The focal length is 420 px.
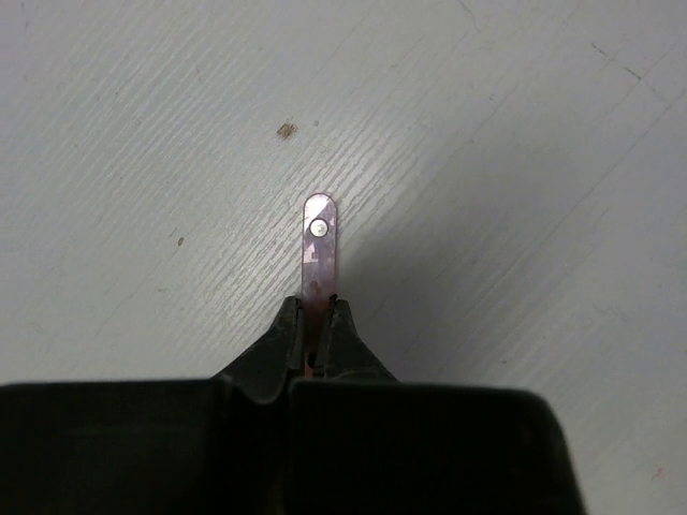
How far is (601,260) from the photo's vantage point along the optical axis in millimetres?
145

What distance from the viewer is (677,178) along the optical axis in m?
0.14

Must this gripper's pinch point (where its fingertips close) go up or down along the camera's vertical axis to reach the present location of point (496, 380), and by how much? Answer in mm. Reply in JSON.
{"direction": "down", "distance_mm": 25}

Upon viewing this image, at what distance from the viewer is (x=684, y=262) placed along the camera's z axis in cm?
14.4

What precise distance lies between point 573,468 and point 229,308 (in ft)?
0.44

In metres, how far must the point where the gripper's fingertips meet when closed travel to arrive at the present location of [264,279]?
0.02

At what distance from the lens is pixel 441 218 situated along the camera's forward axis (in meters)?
0.15

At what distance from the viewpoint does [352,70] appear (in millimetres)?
146

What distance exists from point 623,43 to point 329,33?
3.94 inches

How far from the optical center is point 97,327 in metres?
0.15

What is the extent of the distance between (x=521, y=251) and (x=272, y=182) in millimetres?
90

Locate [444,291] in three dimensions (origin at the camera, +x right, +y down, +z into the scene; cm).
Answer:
(3.8, 1.0, 14.8)

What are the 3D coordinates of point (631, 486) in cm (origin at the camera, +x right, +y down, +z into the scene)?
(10.5, 8.0, 14.8)

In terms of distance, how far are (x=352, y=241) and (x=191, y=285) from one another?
60 mm

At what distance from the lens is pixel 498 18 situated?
0.14m

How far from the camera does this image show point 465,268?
0.482 feet

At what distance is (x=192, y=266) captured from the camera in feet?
0.49

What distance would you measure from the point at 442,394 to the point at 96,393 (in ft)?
0.09

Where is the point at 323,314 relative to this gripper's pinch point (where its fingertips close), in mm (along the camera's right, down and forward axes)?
(2, -1, -25)

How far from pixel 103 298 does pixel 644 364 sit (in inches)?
7.64

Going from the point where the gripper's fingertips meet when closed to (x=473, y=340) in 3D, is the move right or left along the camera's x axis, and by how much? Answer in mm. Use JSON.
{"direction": "right", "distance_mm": 54}

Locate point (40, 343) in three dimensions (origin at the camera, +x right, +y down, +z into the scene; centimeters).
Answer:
(-10.9, 3.0, 15.4)
